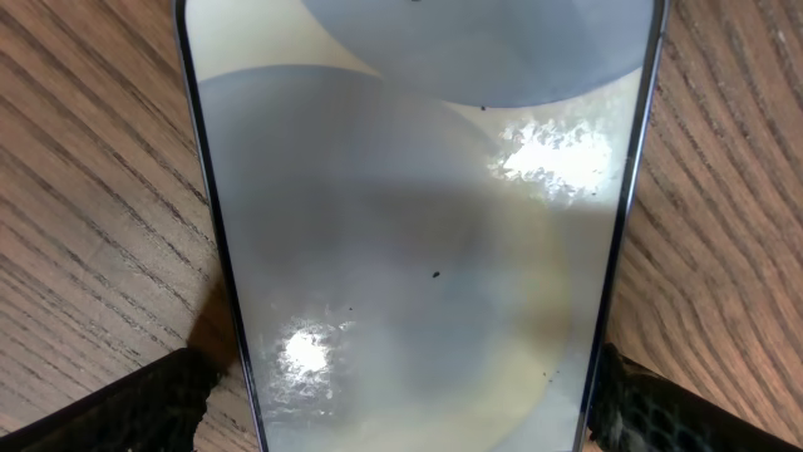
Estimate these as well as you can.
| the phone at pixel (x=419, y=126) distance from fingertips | 0.056 metres |
